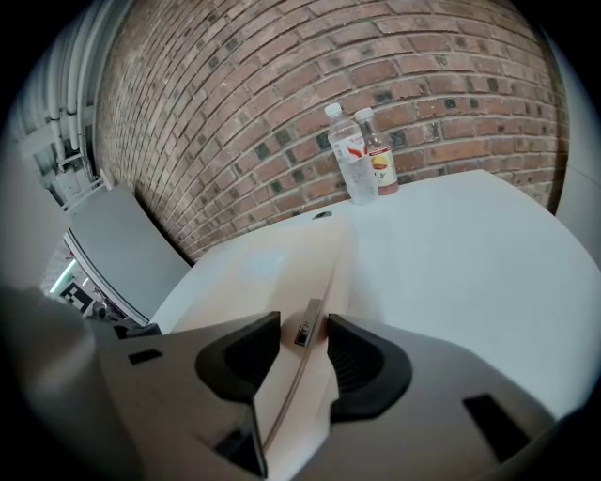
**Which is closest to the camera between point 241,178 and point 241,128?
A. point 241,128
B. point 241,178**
A. point 241,128

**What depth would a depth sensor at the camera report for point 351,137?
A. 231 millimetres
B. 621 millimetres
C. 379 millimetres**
A. 231 millimetres

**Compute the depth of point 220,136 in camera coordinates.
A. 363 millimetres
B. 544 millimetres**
A. 363 millimetres

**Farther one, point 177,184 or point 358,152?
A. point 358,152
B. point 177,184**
B. point 177,184

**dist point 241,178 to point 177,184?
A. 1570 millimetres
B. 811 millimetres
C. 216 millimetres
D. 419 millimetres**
D. 419 millimetres

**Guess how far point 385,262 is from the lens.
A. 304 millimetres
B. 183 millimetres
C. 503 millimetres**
B. 183 millimetres

